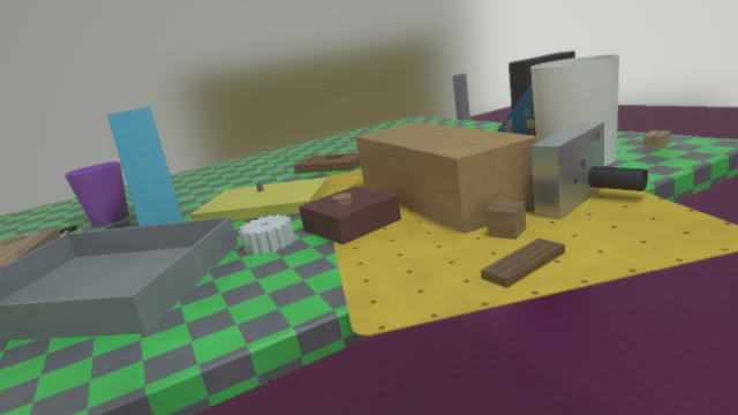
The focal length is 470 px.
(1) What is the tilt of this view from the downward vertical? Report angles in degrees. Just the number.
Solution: 72
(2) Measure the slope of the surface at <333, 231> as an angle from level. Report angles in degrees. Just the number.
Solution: 89
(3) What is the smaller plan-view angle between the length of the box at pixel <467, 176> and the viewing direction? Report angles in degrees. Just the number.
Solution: 22
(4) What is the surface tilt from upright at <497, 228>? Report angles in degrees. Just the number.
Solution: 0
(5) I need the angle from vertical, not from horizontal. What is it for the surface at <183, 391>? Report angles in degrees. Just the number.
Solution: 0
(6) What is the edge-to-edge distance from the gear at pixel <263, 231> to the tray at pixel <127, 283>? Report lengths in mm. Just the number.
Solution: 11
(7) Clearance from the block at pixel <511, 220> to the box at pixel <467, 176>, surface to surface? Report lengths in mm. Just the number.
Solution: 8
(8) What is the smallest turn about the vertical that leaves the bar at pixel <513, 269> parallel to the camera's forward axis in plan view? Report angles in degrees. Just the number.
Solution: 57
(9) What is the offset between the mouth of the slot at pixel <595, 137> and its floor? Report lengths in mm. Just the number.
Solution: 3
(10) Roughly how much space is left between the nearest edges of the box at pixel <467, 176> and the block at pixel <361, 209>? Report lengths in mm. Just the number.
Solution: 21
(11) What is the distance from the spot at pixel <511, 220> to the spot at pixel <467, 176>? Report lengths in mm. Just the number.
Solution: 53
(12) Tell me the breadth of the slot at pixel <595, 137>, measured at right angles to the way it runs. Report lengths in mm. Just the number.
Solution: 10
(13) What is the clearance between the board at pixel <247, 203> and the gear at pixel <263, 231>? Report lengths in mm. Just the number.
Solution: 61
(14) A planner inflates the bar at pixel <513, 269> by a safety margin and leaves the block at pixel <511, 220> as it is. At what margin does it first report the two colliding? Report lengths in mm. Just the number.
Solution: 22
